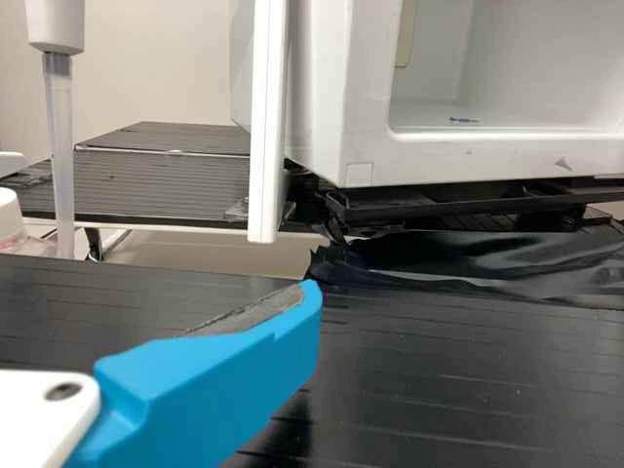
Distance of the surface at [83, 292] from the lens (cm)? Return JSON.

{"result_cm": 23.7}

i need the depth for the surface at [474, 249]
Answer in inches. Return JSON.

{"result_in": 12.9}

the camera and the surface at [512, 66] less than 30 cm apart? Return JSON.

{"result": false}

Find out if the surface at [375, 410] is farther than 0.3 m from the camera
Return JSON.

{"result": false}

